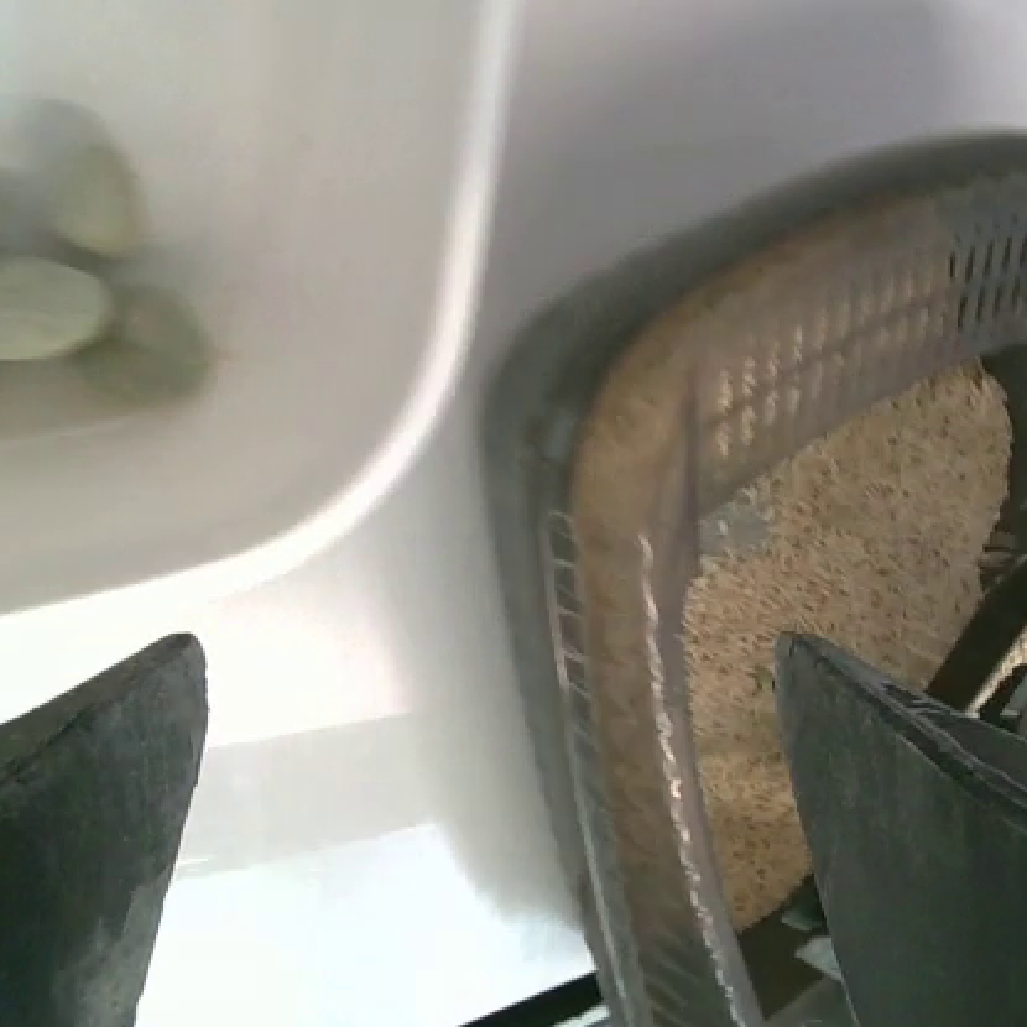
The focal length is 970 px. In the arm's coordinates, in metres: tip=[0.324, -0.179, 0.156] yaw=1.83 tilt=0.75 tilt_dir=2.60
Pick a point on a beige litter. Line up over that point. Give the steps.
Beige litter: pixel (877, 520)
Going straight down, the gripper lands at: (322, 534)
Offset right in the picture ≈ 0.270 m
Offset up in the picture ≈ -0.074 m
Picture right, in the arm's axes = (cos(yaw), sin(yaw)) = (cos(1.83), sin(1.83)) = (-0.256, 0.967)
Picture up, in the arm's axes = (-sin(yaw), cos(yaw)) = (-0.967, -0.256)
Move = offset right × picture right + offset up × picture up = 0.270 × (-0.256, 0.967) + (-0.074) × (-0.967, -0.256) = (0.002, 0.280) m
Target = tip + move = (0.324, -0.179) + (0.002, 0.280) = (0.326, 0.101) m
Distance to move = √(0.002² + 0.280²) = 0.280 m
Lined up already (within 0.02 m)? 0.280 ≥ 0.02, so no
